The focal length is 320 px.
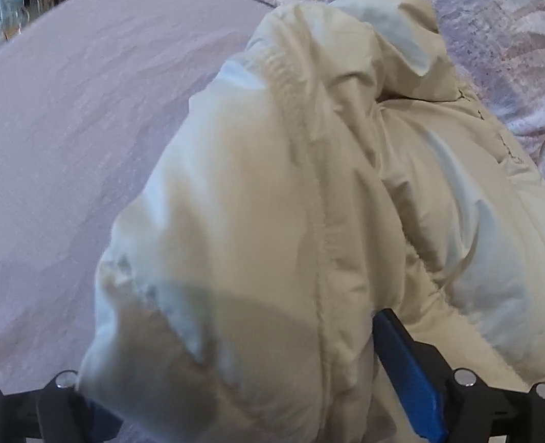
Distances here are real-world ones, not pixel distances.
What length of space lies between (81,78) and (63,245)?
0.115 meters

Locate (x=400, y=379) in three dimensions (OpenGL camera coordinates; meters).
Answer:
(0.040, -0.048, -0.082)

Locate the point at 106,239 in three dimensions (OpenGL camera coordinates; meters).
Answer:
(-0.081, -0.008, -0.139)

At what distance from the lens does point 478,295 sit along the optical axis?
13.4 centimetres

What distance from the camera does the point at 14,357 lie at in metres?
0.100

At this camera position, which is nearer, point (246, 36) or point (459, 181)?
point (459, 181)

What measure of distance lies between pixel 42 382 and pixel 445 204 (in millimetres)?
205

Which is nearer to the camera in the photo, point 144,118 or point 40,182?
point 40,182

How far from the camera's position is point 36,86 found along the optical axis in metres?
0.151

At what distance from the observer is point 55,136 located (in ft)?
0.480

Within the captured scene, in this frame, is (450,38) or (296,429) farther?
(450,38)

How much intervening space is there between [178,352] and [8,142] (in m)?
0.173

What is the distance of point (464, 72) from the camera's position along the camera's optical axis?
11.41 inches

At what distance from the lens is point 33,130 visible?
0.142 metres

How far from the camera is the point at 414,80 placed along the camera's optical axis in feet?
0.468

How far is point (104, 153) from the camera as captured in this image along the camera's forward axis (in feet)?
0.505

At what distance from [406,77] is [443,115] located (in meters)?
0.034
